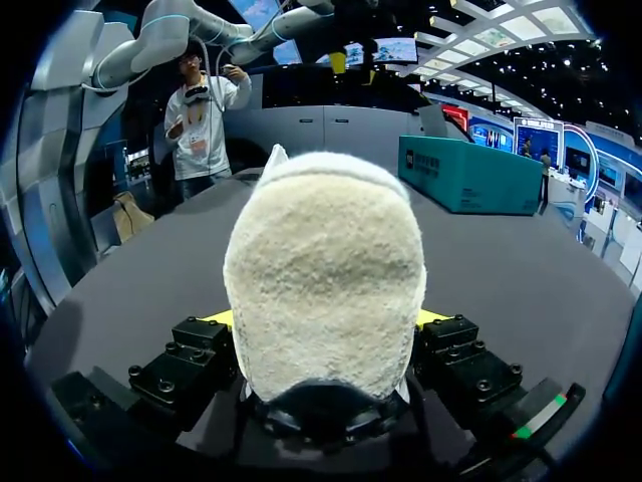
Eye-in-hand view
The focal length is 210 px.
How much distance lies between the point at (436, 220) and the point at (442, 117), point to point (mm)? Return JSON.

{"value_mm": 566}

Depth-wise, how much farther is the point at (186, 133) than the point at (505, 282) (mm)? Return JSON.

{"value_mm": 805}

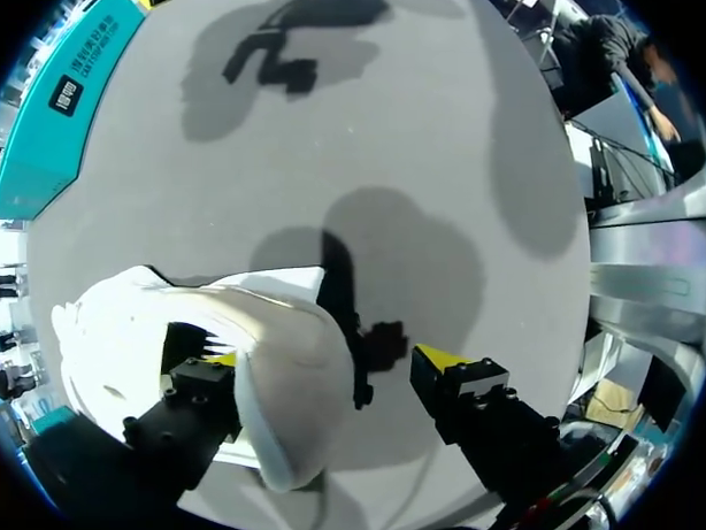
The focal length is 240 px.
How much distance lies between the point at (374, 73) and the point at (360, 305), point to point (mm)? Return JSON.

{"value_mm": 187}

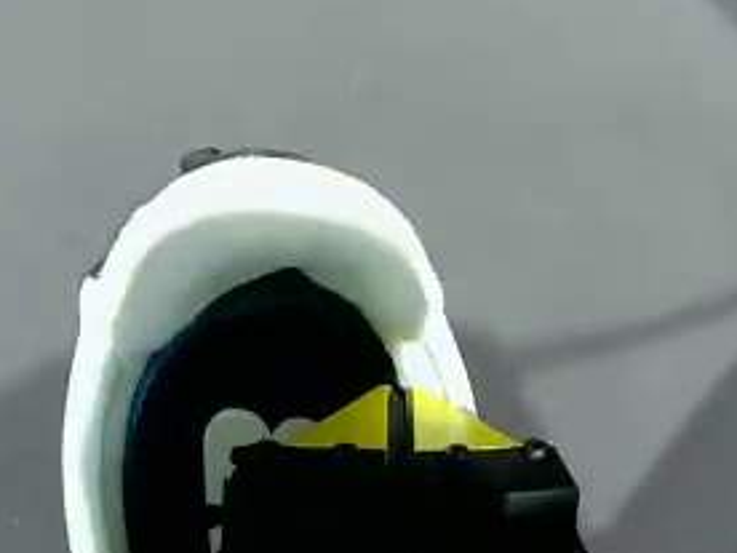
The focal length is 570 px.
How much distance lies between the point at (12, 158) and the point at (596, 321), point to point (mm)? Return JSON.

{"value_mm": 229}

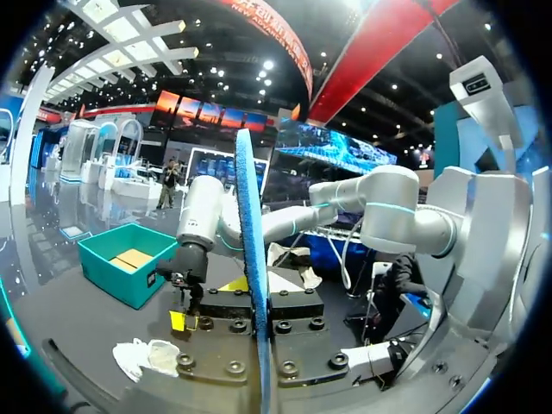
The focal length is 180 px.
How much distance lies between the point at (331, 171) and the point at (358, 258), point to point (mm)? Return JSON.

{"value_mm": 1331}

